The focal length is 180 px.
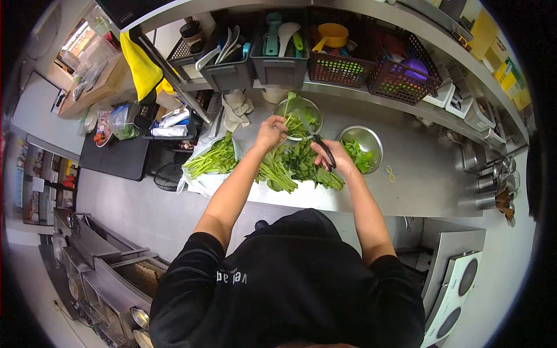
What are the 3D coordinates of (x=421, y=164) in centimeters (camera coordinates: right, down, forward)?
(80.6, -6.4, 68.6)

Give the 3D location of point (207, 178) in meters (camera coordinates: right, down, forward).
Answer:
(-0.241, 0.009, 0.658)

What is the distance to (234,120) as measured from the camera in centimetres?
70.4

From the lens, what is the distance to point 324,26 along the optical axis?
35.6cm

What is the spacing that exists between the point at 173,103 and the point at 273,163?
0.716 meters

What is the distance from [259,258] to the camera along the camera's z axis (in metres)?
0.263

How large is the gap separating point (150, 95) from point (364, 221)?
2.436ft

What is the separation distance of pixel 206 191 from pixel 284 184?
28.4 centimetres

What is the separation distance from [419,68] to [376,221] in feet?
1.396

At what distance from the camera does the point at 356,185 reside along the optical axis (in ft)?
1.302

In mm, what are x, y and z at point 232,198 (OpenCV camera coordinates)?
(-83, 49, 389)

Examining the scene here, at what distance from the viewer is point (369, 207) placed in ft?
1.243

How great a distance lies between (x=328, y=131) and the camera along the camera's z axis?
708 millimetres

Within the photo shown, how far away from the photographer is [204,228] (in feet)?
1.059

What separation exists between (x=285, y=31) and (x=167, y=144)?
0.993 meters

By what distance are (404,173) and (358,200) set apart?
570mm

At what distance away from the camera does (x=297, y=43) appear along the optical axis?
389 mm

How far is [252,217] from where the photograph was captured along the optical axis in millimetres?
1435
